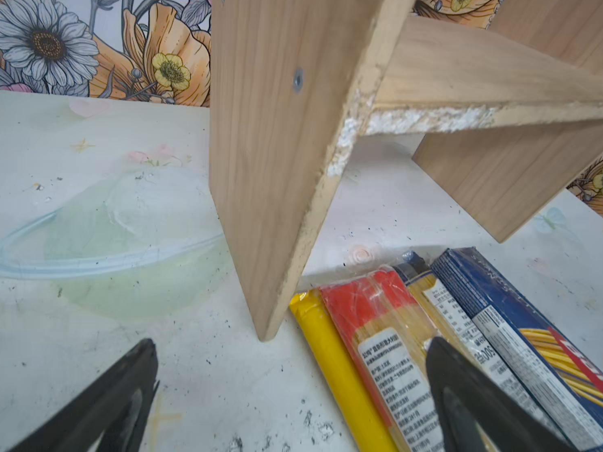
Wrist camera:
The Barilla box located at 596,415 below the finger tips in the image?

Yes.

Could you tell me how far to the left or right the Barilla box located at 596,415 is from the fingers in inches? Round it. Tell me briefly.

For the Barilla box located at 596,415: 9 inches right.

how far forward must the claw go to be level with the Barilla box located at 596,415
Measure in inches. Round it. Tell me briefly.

Approx. 2 inches.

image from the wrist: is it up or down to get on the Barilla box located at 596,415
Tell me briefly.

Nudge it down.

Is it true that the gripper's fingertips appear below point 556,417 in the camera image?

No.

